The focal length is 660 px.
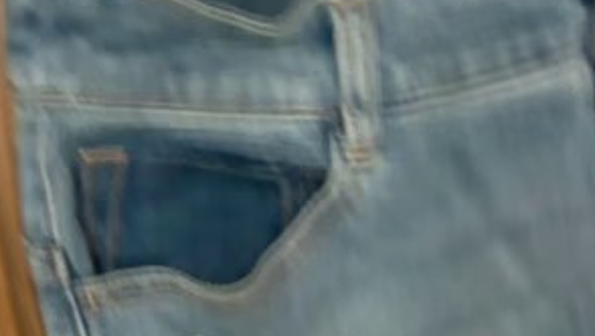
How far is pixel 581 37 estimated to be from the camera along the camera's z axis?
0.261m

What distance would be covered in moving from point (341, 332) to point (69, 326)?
0.097 meters

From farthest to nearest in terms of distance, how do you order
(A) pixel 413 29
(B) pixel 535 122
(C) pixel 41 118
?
(B) pixel 535 122 > (A) pixel 413 29 > (C) pixel 41 118

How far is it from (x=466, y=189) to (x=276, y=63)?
3.33 inches

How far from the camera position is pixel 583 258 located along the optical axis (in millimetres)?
273

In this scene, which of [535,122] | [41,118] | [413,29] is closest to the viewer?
[41,118]

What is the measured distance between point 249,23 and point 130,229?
0.251ft

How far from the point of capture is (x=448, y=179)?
0.816 feet

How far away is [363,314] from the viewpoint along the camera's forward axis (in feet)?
0.796

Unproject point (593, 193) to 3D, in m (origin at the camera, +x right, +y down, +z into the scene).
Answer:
(0.109, 0.011, 0.271)

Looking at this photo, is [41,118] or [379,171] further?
[379,171]

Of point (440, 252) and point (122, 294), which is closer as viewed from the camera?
point (122, 294)

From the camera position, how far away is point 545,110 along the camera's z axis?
0.260 meters

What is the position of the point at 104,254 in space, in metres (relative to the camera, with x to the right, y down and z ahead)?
(-0.063, 0.028, 0.207)

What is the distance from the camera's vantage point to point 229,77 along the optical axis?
0.217 meters

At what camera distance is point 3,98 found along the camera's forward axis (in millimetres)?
192

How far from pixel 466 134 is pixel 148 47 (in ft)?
0.381

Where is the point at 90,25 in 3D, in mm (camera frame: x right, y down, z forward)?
(-64, -44, 200)

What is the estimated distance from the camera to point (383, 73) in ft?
0.773

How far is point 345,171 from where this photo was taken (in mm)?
234

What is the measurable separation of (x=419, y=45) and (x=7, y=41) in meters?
0.136

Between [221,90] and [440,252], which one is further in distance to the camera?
[440,252]

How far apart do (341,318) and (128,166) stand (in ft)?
0.310
